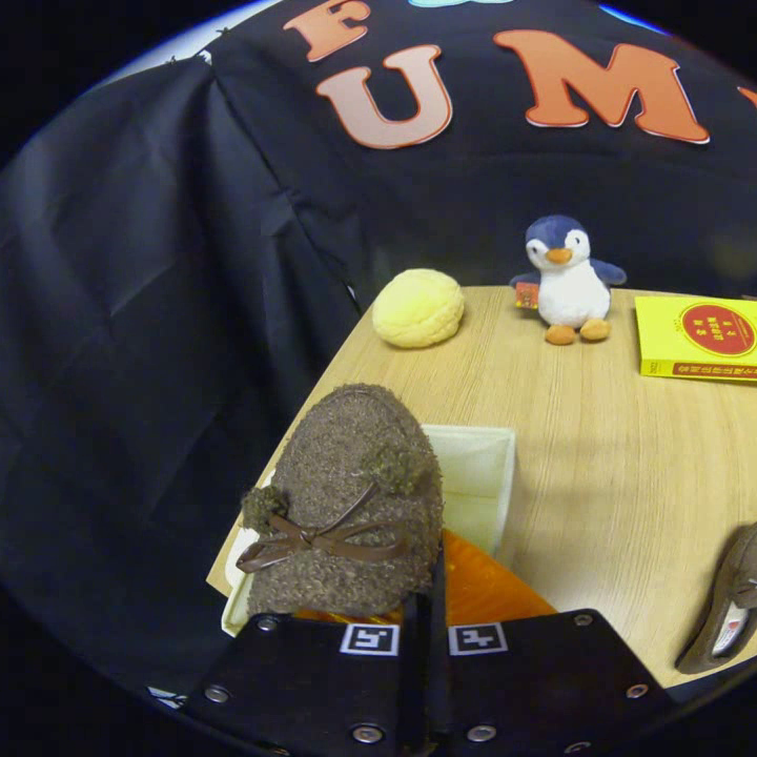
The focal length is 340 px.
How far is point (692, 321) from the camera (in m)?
0.407
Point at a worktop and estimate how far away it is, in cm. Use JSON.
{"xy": [633, 485], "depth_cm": 33.4}
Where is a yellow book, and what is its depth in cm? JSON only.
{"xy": [713, 340], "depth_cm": 36.7}
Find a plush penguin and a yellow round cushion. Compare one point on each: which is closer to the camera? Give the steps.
Plush penguin: pixel (567, 280), depth ≈ 46.4 cm
Yellow round cushion: pixel (417, 307), depth ≈ 53.6 cm
Compare the depths: 46.4 < 53.6
Answer: plush penguin
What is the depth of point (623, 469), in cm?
35.0
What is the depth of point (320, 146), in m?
0.595
